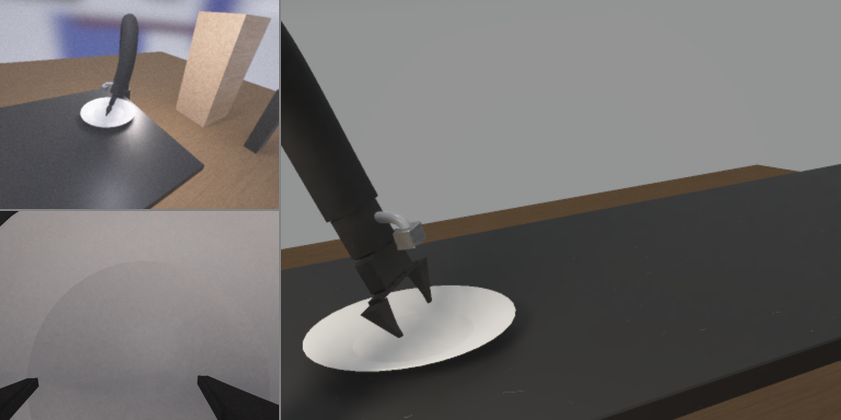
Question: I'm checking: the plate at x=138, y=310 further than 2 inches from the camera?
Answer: yes

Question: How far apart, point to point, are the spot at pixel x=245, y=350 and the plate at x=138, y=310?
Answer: 2.8 inches

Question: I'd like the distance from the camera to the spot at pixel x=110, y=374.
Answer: 4.6 inches

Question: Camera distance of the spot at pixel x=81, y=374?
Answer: 4.7 inches

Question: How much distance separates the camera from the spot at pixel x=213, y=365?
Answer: 4.4 inches

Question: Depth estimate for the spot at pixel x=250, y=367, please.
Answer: 4.4 inches

